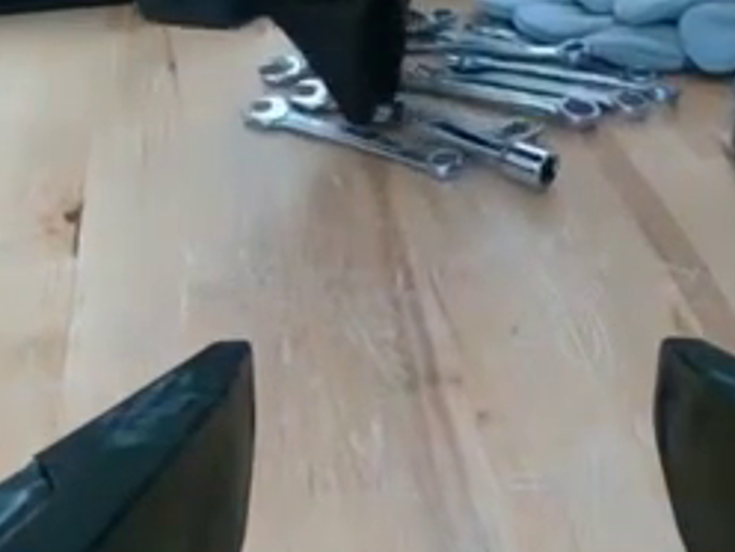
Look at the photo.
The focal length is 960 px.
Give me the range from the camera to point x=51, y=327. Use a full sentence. The estimated depth of point x=51, y=327 from the camera is 34.5 cm.
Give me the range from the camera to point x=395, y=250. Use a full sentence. The estimated depth of point x=395, y=250 from the camera is 37.4 cm.
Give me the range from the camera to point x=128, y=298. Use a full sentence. The estimated depth of point x=128, y=298 from the camera is 35.6 cm.
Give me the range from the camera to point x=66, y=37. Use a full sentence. The estimated depth of point x=66, y=37 from the camera is 52.3 cm.
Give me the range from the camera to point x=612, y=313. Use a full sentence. The estimated depth of point x=612, y=313 from the camera is 34.4 cm.
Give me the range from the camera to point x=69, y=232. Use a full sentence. The estimated depth of point x=69, y=232 from the camera is 38.8 cm.
